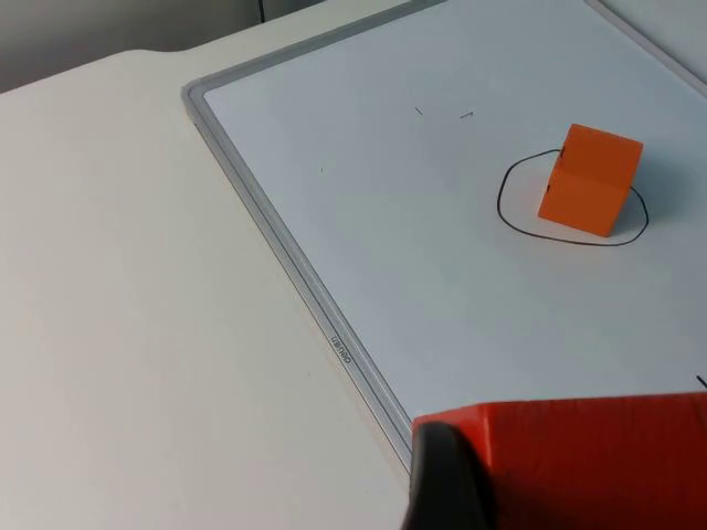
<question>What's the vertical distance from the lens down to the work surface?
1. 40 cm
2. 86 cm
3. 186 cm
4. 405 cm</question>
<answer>1. 40 cm</answer>
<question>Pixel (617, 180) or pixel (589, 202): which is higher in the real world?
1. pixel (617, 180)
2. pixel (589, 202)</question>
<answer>1. pixel (617, 180)</answer>
